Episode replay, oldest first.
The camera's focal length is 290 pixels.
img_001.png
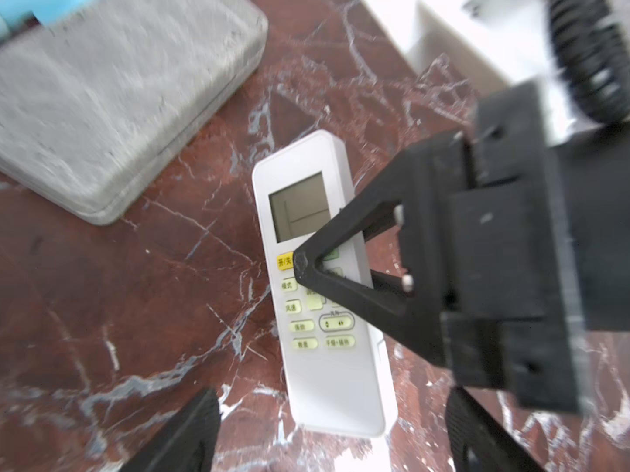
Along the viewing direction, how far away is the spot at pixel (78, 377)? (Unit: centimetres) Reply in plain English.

Depth: 14 cm.

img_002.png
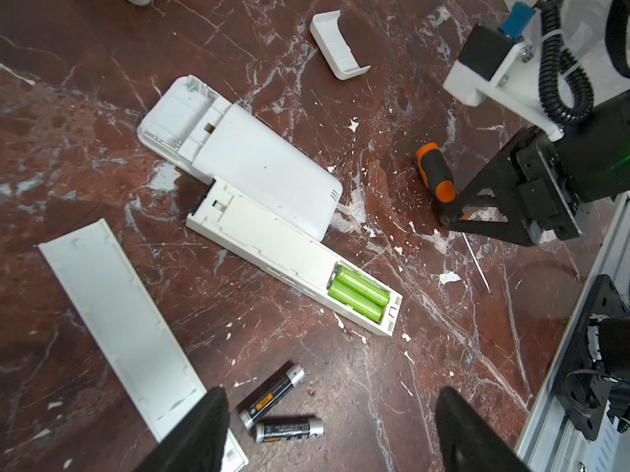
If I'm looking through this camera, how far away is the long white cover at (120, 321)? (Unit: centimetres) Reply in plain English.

16 cm or so.

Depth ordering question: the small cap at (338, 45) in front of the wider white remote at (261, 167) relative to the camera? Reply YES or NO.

NO.

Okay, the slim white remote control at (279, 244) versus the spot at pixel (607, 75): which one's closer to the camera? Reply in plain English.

The closer one is the slim white remote control at (279, 244).

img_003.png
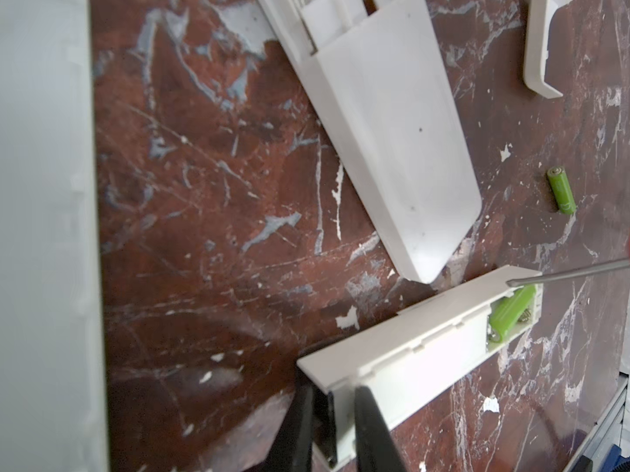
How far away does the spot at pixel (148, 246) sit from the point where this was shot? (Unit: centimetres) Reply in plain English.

About 8 cm.

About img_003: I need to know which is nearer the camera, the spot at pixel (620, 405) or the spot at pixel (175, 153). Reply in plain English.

The spot at pixel (175, 153) is nearer.

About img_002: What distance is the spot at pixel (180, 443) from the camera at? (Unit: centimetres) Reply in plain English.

It's about 7 cm away.

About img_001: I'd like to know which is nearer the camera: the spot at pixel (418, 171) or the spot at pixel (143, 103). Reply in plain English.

The spot at pixel (418, 171) is nearer the lens.

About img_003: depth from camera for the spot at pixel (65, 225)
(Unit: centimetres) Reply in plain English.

Roughly 7 cm.

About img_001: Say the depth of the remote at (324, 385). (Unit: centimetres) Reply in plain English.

The remote at (324, 385) sits about 14 cm away.

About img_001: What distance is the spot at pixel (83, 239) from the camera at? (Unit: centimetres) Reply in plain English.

Approximately 15 cm.

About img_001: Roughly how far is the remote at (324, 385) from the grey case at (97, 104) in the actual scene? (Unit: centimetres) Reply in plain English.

Roughly 16 cm.

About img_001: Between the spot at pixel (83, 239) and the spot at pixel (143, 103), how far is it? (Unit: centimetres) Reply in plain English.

7 cm or so.

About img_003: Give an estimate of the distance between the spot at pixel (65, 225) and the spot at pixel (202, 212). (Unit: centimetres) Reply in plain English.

They're about 3 cm apart.

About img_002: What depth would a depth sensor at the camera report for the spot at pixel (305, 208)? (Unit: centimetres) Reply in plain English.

Around 21 cm.

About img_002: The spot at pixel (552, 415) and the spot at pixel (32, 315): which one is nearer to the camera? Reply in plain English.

The spot at pixel (32, 315), it seems.

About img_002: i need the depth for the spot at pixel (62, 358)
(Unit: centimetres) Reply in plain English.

I'd say 15 cm.

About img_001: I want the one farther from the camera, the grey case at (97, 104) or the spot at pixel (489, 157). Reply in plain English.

The grey case at (97, 104) is further.

